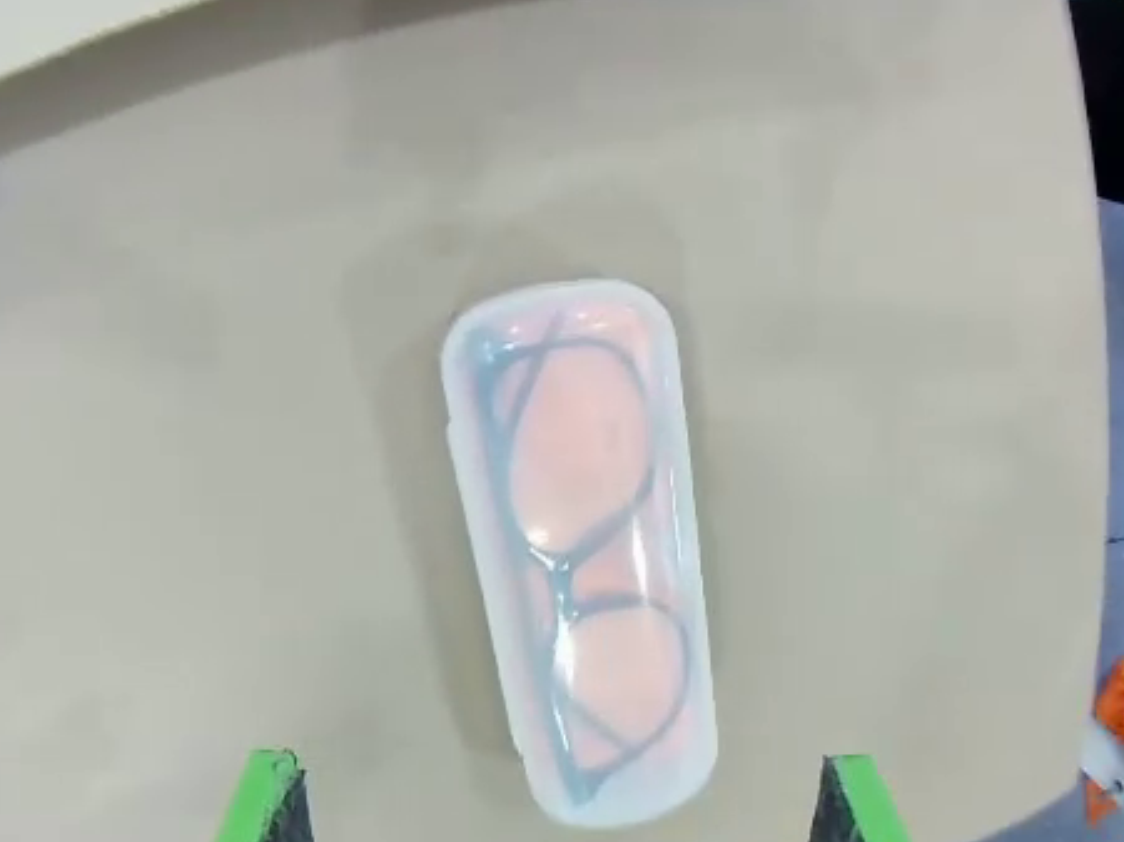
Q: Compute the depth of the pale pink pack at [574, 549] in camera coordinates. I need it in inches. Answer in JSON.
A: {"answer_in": 10.5}
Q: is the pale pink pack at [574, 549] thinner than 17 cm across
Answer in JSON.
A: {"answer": true}
